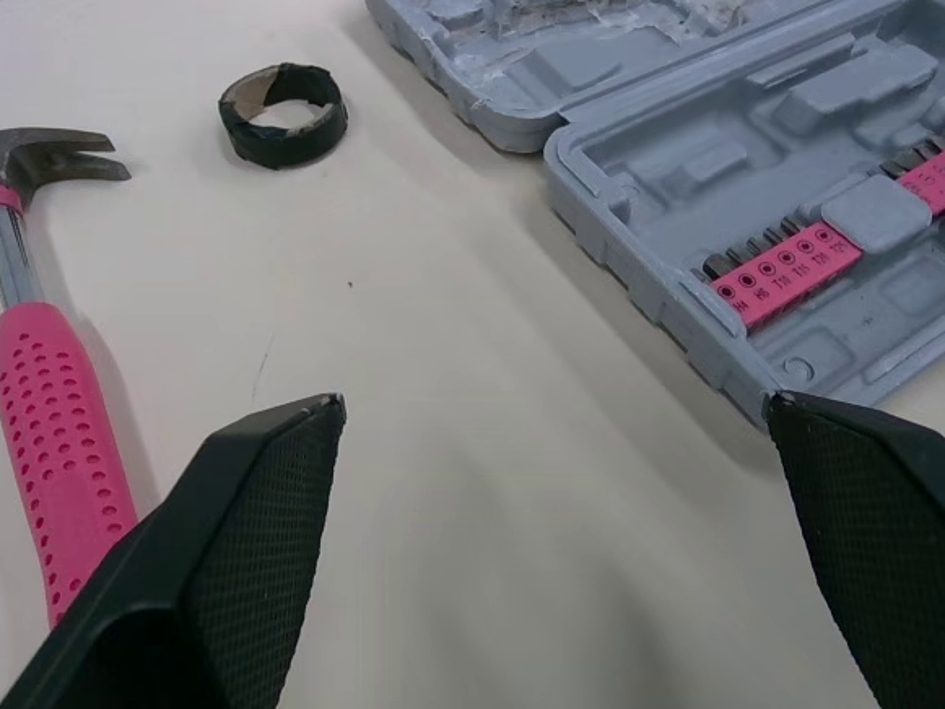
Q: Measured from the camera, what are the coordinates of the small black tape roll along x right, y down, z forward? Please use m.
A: -0.078, -0.070, 0.210
